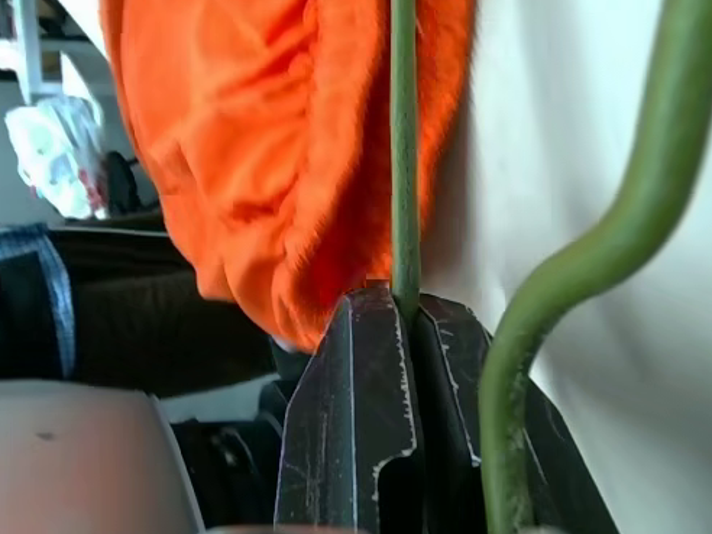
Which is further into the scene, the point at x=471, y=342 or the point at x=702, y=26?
the point at x=471, y=342
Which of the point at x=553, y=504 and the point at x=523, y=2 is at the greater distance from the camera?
the point at x=523, y=2
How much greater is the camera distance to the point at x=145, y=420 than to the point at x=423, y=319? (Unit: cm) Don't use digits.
twenty-six centimetres
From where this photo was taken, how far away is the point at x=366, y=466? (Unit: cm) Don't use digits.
six centimetres
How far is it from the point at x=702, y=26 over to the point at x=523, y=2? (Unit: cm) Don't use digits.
seven centimetres
